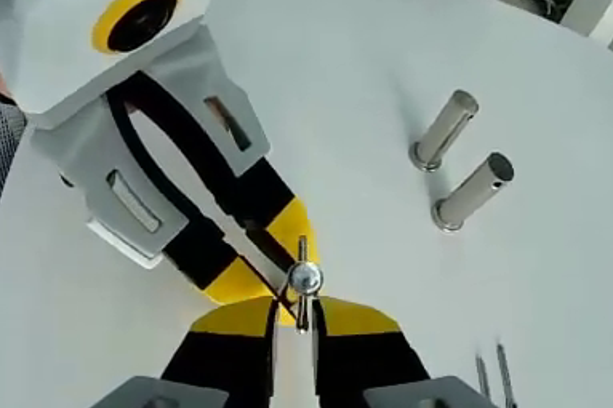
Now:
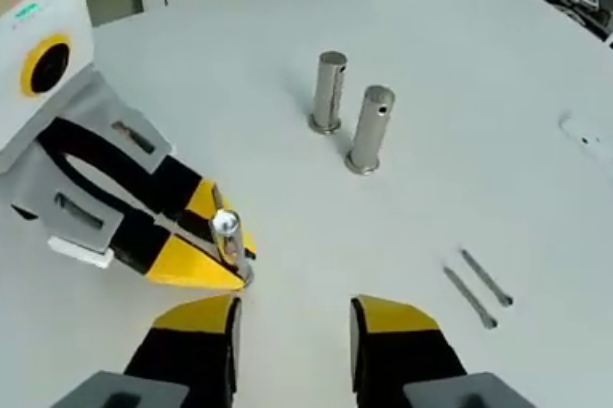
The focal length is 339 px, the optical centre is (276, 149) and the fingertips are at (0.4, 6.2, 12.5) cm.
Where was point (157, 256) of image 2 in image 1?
[216, 278]
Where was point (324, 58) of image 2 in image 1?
[456, 96]
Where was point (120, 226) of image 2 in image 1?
[181, 233]
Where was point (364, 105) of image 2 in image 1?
[480, 169]
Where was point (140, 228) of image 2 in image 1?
[204, 240]
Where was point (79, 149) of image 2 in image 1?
[157, 114]
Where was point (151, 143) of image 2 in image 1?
[247, 136]
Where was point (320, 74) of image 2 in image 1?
[445, 111]
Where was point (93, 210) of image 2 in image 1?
[152, 204]
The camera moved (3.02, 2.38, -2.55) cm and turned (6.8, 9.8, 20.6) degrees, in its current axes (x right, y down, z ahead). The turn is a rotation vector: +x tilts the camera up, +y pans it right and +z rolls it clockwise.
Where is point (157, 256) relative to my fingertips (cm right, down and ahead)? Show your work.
Same point in image 1: (216, 278)
Lens distortion: noticeable, but triangulation still works here
With the camera's turn undone = (216, 278) rotated by (-6.8, -9.8, -20.6) degrees = (212, 357)
Parallax in y = 357 - 256 = 101 px
Pixels from centre = 357 - 149 = 208 px
Depth = (focal length * move down - pixels from centre * move ahead) / parallax = (339 * 2.38 - 208 * (-2.55)) / 101 = (806.82 - (-530.4)) / 101 = 1337.22 / 101 = 13.2 cm
Right of the camera ~ -5.1 cm
Down from the camera ~ 4.6 cm
From the fingertips = (right, down, depth) - fingertips = (-5.1, 4.6, 13.2) - (0.4, 6.2, 12.5) = (-5.5, -1.6, 0.7) cm
Between the fingers? no
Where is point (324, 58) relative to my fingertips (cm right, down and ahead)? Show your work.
Same point in image 1: (456, 96)
Lens distortion: too large to triangulate
Depth by eye ~ 23.1 cm
Right of the camera ~ 3.4 cm
Down from the camera ~ -6.4 cm
From the fingertips = (right, down, depth) - fingertips = (3.4, -6.4, 23.1) - (0.4, 6.2, 12.5) = (3.0, -12.6, 10.6) cm
Between the fingers? no
